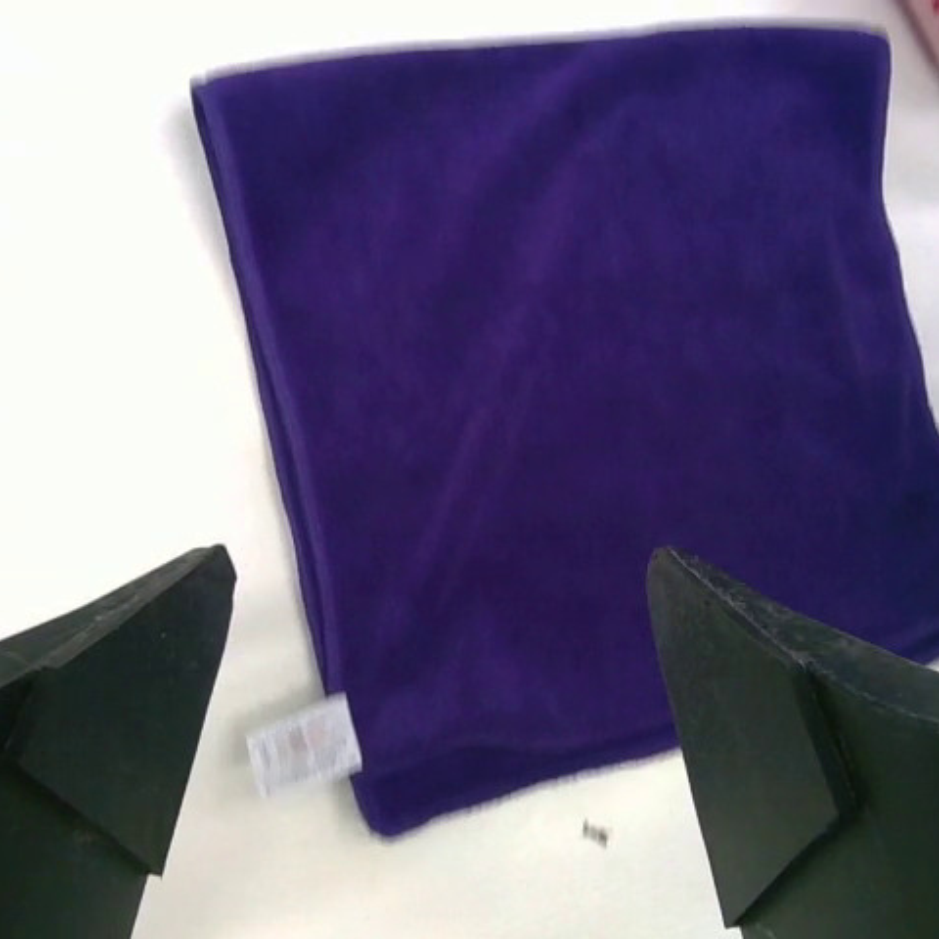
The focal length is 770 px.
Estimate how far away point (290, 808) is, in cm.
25.9
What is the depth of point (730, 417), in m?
0.315
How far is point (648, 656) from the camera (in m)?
0.294
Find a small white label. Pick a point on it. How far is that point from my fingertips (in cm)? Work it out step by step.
Where the fingertips would meet: pixel (439, 564), depth: about 14.9 cm
Small white label: pixel (300, 746), depth: about 26.1 cm
Ahead = object depth - fingertip depth = 26.1 - 14.9 = 11.2 cm
Right of the fingertips: about -5.2 cm
Down from the fingertips: about 7.5 cm
Straight-line distance = sqrt(ahead^2 + right^2 + down^2) = sqrt(11.2^2 + (-5.2)^2 + 7.5^2) = 14.4 cm
